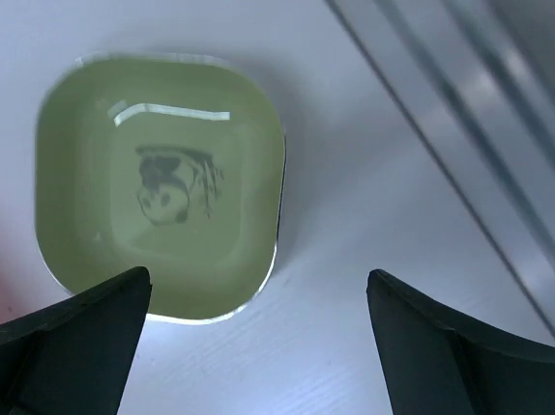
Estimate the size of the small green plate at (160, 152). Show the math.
Physical size ≈ 14.8 cm
Opposite edges: (151, 313), (165, 59)
Size in pixels = sqrt((165 - 151)^2 + (313 - 59)^2) = 254 px
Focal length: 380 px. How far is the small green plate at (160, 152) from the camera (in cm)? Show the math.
Distance = focal length * physical size / size in pixels = 380 * 14.8 / 254 = 22.1 cm
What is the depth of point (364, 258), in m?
0.235
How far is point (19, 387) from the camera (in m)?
0.074
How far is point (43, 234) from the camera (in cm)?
22.7
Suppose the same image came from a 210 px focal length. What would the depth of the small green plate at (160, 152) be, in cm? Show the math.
Distance = focal length * physical size / size in pixels = 210 * 14.8 / 254 = 12.2 cm
